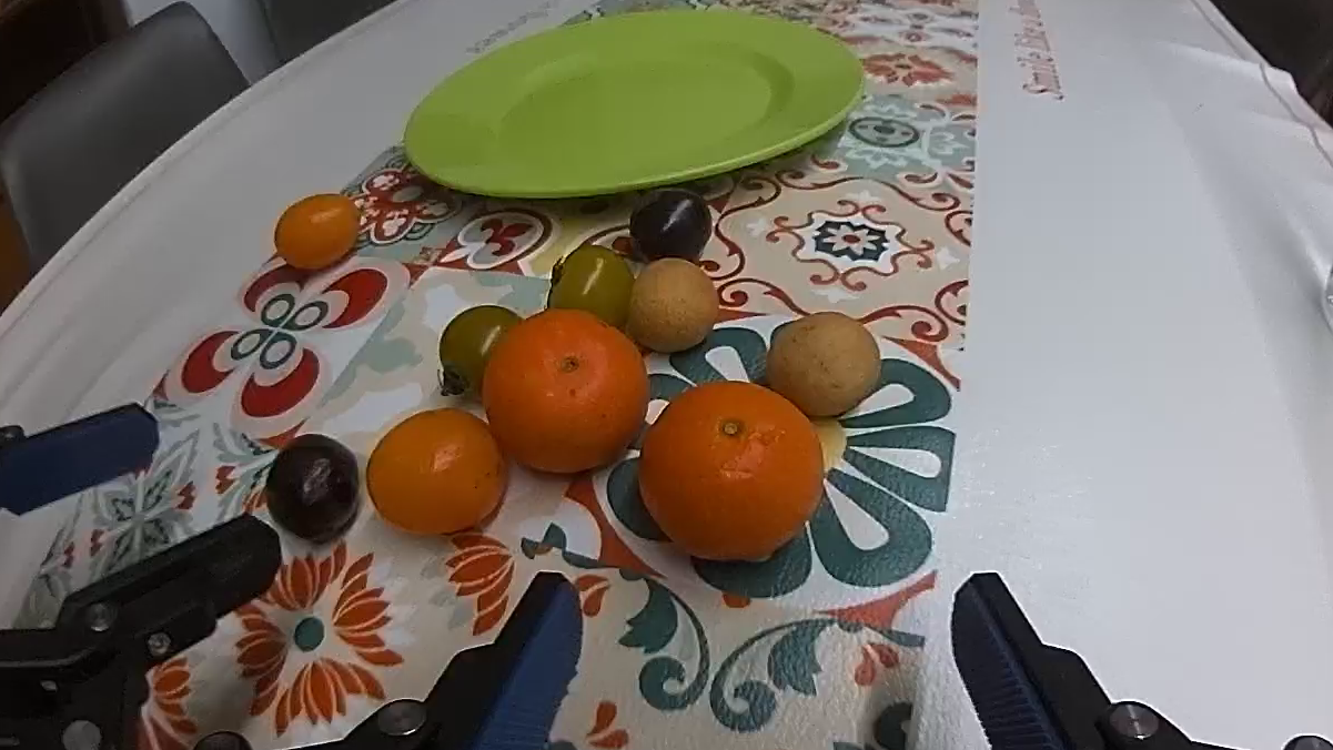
Quick one: in the image, is the dark fruit located at (315,482) right of the tan round fruit located at (821,356) or left of it? left
What is the depth of the green plate located at (630,101) relative to the orange located at (729,462), as seen from the camera: closer or farther? farther
Compared to the green plate located at (630,101), is the dark fruit located at (315,482) more to the left or to the right in this photo? left
The dark fruit located at (315,482) doesn't move. Which way, right or left, does the orange located at (729,462) need to travel in the image to reach it? left
Do you think the orange located at (729,462) is narrow enough for the gripper fingers if they open to 7cm? (Y/N) Y
Down or up in the picture: which way must the green plate located at (630,101) go to end up at the orange located at (729,462)? down
To head to the tan round fruit located at (821,356), should the green plate located at (630,101) move down or up in the image? down
